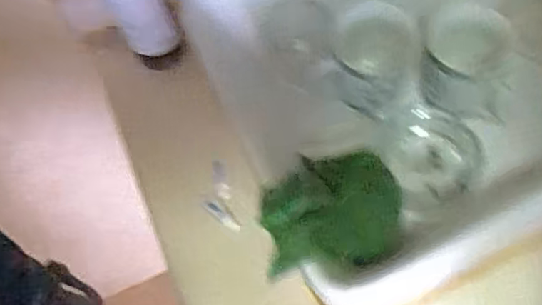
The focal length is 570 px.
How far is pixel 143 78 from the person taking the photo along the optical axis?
2.430 ft

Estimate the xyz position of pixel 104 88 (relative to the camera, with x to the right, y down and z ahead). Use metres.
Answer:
(-0.208, -0.080, 0.752)

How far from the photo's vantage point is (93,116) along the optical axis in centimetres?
80.2

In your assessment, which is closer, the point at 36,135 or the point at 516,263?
the point at 516,263

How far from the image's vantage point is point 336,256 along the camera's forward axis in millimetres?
427

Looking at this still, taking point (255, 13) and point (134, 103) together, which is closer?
point (255, 13)

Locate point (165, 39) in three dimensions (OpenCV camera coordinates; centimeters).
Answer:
(-11.1, -12.1, 63.2)

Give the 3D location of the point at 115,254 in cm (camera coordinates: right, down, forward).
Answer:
(-28.2, 18.7, 108.4)

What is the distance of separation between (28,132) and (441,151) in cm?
54.8

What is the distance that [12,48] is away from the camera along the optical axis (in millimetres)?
701

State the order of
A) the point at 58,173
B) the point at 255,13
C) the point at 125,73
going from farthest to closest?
the point at 58,173, the point at 125,73, the point at 255,13

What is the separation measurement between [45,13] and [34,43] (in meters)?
0.04

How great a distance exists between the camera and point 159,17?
0.60 m

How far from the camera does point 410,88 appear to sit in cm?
53.8

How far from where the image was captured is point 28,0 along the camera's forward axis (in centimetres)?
66.5

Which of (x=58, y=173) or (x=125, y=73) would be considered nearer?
(x=125, y=73)

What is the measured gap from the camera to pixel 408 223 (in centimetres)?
50.2

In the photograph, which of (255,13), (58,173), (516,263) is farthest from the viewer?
(58,173)

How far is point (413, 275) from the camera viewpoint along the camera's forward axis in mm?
509

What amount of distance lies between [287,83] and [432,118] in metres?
0.15

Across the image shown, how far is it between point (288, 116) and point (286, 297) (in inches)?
7.06

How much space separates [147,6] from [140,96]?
187 millimetres

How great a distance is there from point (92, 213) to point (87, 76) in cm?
32.4
